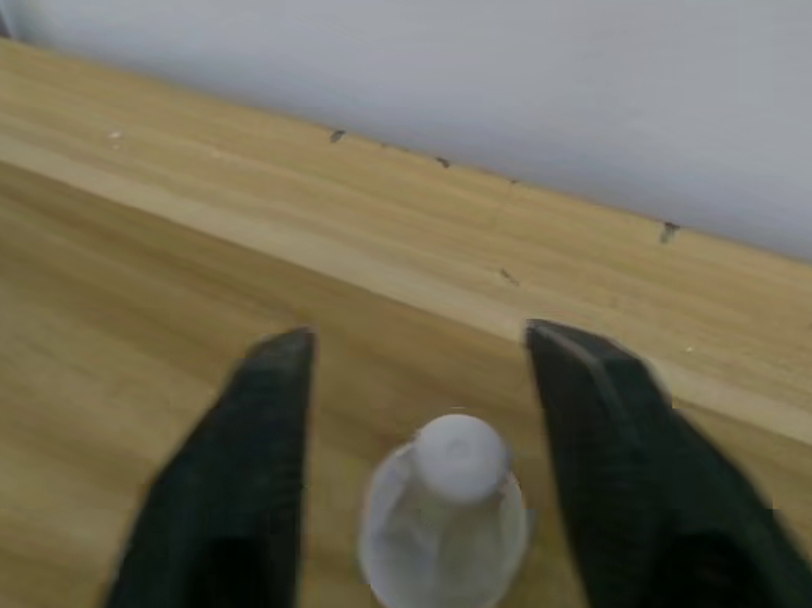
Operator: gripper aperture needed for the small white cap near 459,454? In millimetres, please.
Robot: around 14 millimetres
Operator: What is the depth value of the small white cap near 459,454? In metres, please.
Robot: around 0.091 metres
